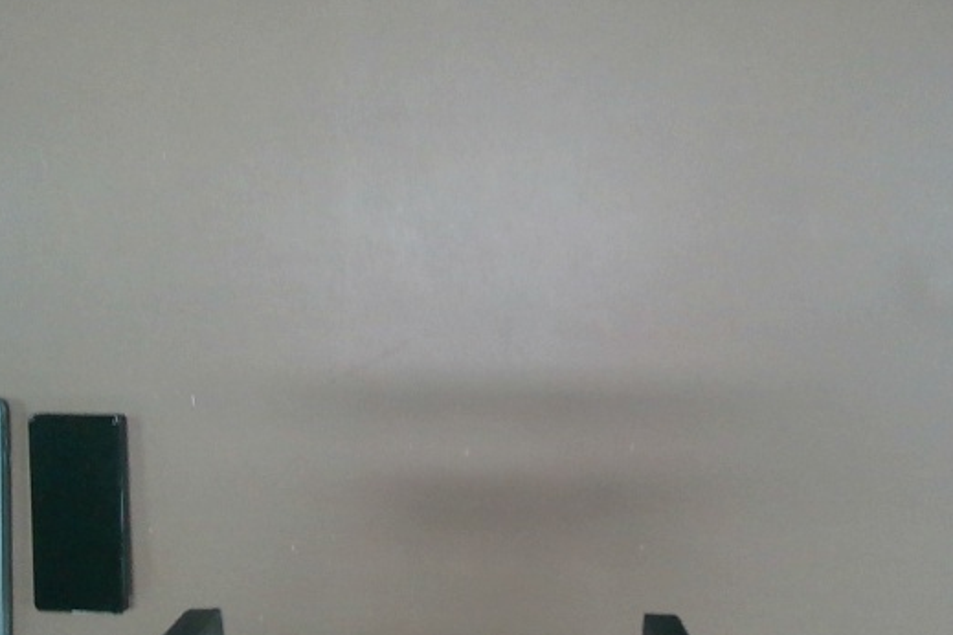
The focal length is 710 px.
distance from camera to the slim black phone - 54.8 cm
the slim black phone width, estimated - 7.5 cm
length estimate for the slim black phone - 15.5 cm
